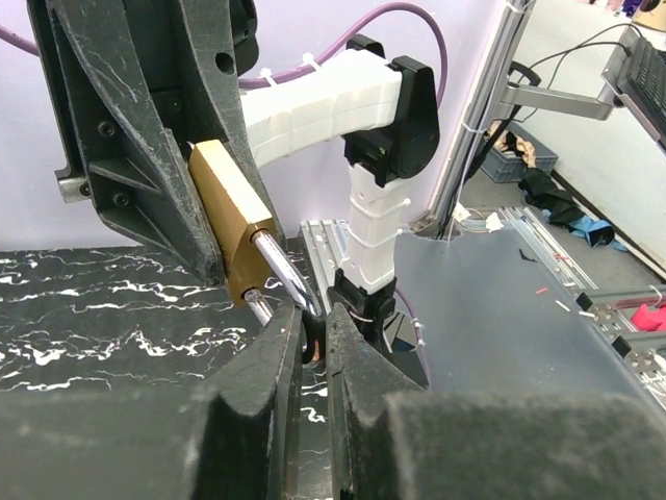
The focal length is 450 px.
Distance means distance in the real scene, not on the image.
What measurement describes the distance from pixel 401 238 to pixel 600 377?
1.439 ft

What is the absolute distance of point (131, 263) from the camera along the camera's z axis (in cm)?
78.8

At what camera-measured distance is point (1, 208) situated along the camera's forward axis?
747 mm

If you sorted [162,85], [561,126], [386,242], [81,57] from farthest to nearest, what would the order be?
1. [561,126]
2. [386,242]
3. [162,85]
4. [81,57]

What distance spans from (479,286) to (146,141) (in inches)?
32.15

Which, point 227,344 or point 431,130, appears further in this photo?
point 227,344

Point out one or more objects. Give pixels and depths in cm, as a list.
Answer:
- keyboard [657,78]: 70.8 cm
- shackle [284,273]: 13.4 cm

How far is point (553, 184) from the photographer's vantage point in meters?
2.628

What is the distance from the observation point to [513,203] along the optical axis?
100.89 inches

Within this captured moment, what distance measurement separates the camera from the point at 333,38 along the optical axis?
700 mm

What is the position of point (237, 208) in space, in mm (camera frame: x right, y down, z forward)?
(-29, -13, 138)

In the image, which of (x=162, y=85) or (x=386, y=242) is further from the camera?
(x=386, y=242)

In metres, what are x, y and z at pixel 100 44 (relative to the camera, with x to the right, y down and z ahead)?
(-0.079, -0.070, 0.151)

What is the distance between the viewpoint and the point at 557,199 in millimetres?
2542

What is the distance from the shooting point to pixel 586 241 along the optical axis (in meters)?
2.410

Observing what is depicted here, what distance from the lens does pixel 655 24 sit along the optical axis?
2298mm

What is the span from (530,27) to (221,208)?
3.416 metres

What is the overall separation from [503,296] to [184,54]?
0.816 meters
